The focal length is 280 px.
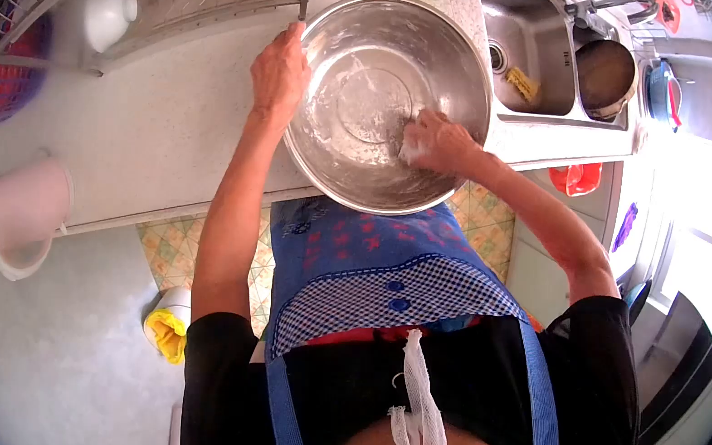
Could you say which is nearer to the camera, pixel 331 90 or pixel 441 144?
pixel 441 144

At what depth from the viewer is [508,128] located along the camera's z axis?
0.491 m

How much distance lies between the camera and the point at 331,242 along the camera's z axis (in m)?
0.341

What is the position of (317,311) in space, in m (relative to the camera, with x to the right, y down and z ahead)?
(-0.031, 0.073, 0.219)

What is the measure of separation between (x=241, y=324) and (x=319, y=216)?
0.658 ft

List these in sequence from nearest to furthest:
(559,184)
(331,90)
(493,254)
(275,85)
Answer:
(275,85), (331,90), (559,184), (493,254)

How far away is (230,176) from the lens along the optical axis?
273 millimetres

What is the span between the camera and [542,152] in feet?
1.775

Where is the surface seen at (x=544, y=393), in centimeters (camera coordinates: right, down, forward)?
(13.6, 12.6, 13.9)

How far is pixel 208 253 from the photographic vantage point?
265 mm

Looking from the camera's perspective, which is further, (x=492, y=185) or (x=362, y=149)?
(x=362, y=149)

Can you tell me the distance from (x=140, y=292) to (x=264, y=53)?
1372 mm

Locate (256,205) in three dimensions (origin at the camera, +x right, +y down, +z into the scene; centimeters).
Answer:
(-10.8, -1.8, 28.9)

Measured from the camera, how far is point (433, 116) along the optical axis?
375 mm

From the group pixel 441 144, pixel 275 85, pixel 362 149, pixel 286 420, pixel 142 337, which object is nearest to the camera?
pixel 286 420

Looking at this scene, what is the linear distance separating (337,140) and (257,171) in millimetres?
193

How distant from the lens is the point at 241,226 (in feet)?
0.916

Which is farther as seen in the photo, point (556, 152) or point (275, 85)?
point (556, 152)

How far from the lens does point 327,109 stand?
420 millimetres

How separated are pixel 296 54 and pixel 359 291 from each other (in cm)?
25.2

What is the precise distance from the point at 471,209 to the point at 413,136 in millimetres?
1240

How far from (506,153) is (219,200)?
52.9 cm

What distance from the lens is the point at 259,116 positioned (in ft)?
0.893
